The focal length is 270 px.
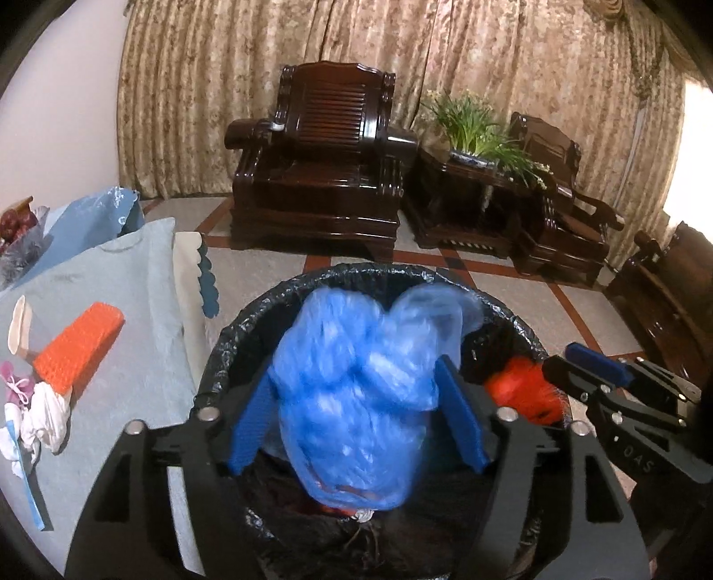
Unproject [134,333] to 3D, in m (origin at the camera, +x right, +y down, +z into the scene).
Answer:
(-0.239, 0.043, 0.217)

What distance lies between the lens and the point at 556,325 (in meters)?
1.135

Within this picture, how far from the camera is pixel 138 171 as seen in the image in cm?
157.0

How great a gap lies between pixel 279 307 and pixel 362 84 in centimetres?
166.8

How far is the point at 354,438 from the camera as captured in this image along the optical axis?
10.3cm

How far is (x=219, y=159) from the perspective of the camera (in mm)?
1701

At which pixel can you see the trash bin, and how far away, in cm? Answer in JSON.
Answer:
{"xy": [250, 330], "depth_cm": 22.4}

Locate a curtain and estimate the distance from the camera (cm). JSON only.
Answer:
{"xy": [201, 89], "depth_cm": 132.0}

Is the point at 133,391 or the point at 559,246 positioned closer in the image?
the point at 133,391

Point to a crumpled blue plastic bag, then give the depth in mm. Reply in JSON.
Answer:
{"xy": [357, 393], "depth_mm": 110}

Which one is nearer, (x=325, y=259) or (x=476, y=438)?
(x=476, y=438)

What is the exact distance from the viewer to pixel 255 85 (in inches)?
54.75

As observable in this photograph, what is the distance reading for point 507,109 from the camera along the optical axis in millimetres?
1440

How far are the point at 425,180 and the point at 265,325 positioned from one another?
144.5cm

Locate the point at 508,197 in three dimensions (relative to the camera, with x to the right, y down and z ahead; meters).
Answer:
(0.947, -0.600, 1.478)

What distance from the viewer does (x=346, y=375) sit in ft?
0.368

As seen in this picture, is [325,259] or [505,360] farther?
[325,259]

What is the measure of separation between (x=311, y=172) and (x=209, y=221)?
75.4cm

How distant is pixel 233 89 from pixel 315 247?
4.523 feet

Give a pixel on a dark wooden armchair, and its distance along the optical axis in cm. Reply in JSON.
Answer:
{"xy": [321, 170], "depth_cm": 130.8}

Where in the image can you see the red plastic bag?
(522,393)

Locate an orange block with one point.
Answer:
[78, 353]

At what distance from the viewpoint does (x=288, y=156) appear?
148.2cm
